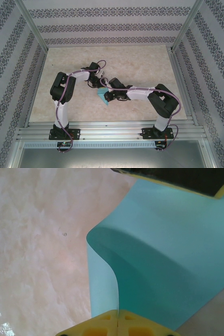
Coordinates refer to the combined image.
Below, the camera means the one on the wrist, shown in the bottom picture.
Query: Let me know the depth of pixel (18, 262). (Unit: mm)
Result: Somewhere near 189 mm.
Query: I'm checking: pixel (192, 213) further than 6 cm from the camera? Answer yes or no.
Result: Yes.
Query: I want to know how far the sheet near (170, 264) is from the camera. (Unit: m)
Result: Estimated at 0.107 m.
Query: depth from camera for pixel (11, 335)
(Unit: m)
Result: Roughly 0.184 m.
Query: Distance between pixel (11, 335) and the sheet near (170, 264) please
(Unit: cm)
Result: Looks like 19.7 cm.
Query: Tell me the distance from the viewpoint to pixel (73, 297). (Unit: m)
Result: 0.145 m from the camera.
